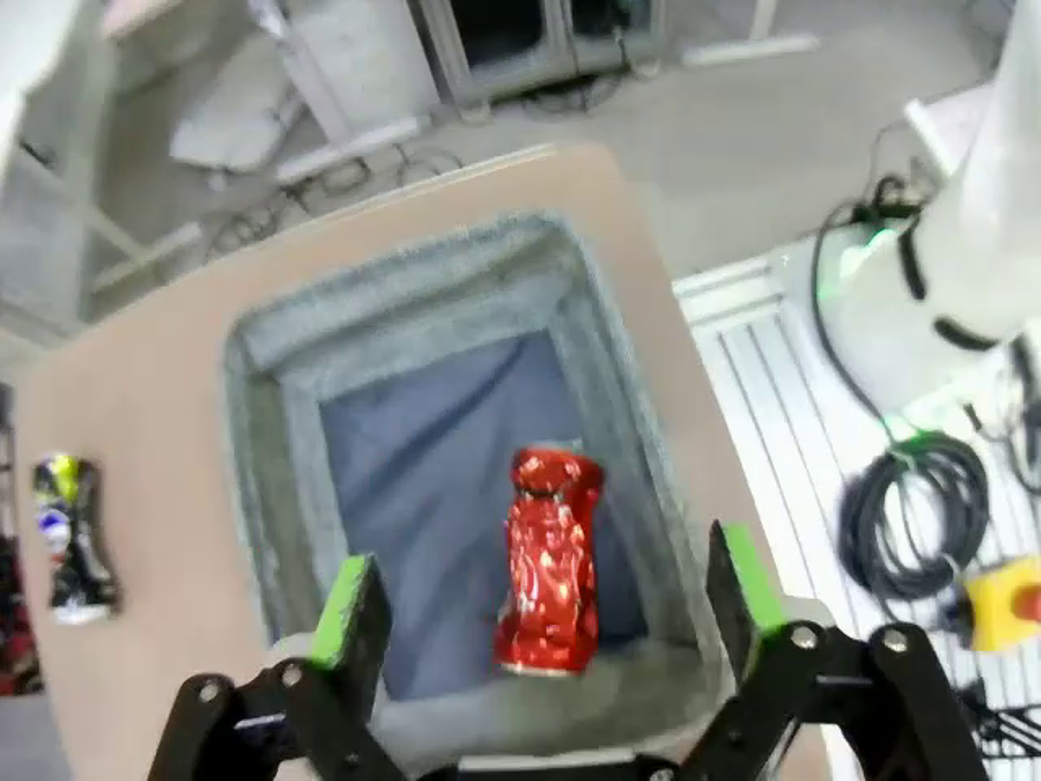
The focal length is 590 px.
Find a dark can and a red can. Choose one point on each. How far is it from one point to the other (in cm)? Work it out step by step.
Dark can: at (74, 536), depth ≈ 34.4 cm
Red can: at (552, 562), depth ≈ 30.1 cm
Difference in the image plane ≈ 35.2 cm
Depth difference = 34.4 - 30.1 = 4.3 cm
Straight-line distance = √(difference in the image plane² + depth difference²) = √(35.2² + 4.3²) = 35.5 cm
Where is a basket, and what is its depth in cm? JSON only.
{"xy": [262, 440], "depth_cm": 33.7}
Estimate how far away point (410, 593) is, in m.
0.34
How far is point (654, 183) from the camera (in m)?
1.39
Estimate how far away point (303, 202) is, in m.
1.46
